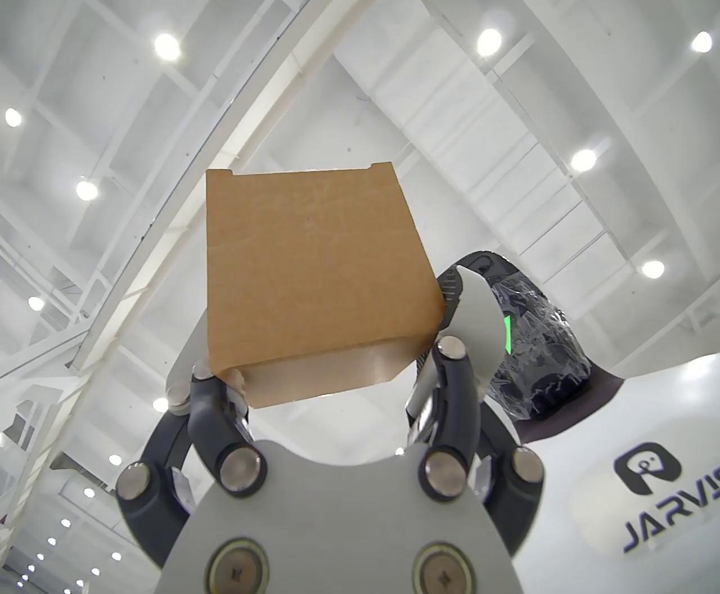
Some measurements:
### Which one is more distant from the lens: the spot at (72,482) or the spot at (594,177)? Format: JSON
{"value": "spot at (72,482)"}

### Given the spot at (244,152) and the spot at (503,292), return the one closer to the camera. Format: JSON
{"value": "spot at (503,292)"}

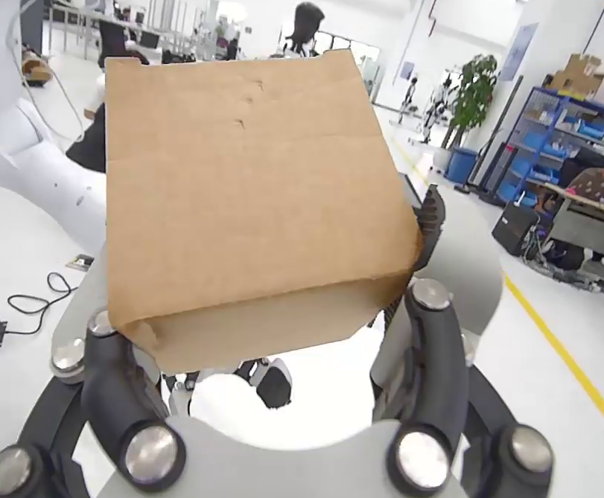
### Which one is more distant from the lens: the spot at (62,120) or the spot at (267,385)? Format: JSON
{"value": "spot at (62,120)"}

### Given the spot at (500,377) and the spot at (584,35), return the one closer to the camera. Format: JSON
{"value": "spot at (500,377)"}

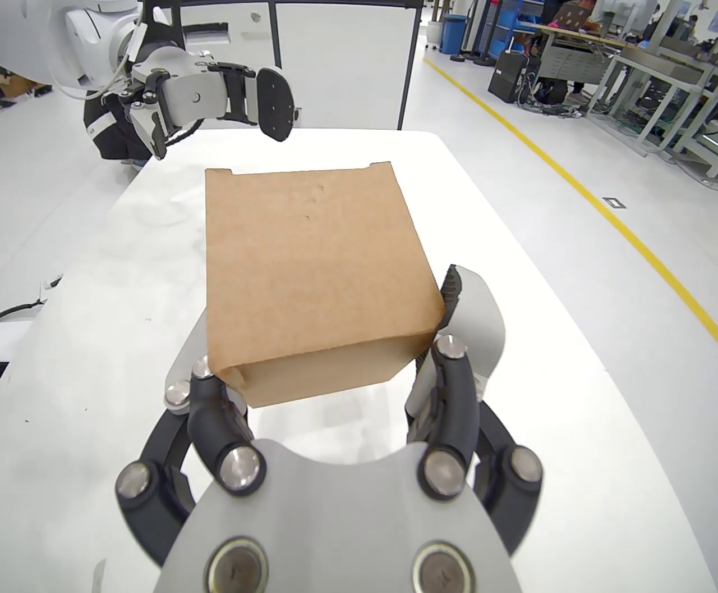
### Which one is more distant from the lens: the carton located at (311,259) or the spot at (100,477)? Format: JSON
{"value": "spot at (100,477)"}

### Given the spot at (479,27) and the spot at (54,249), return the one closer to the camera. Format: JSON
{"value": "spot at (54,249)"}

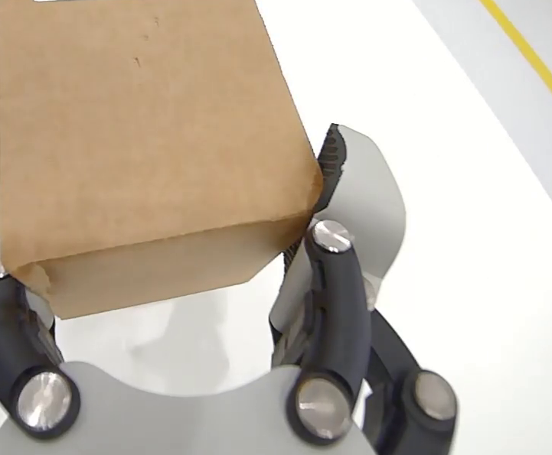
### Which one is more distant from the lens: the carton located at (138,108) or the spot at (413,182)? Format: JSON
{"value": "spot at (413,182)"}

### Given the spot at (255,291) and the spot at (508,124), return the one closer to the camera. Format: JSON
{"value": "spot at (255,291)"}

